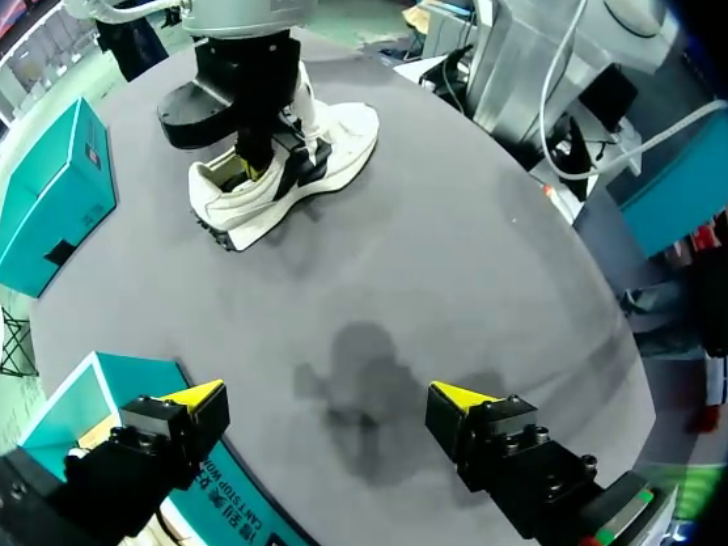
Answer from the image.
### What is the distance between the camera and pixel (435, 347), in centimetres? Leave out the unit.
31.2

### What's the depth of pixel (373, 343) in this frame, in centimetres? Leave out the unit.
30.8

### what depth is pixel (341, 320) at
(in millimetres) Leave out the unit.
314

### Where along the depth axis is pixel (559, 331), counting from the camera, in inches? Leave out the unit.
13.1

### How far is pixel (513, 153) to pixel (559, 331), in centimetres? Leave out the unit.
66.7

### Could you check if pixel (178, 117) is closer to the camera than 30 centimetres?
Yep.

